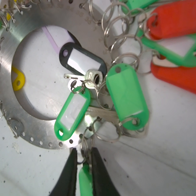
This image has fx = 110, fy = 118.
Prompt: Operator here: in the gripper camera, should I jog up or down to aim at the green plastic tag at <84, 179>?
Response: Down

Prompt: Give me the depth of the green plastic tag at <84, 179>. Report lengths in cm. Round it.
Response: 9 centimetres

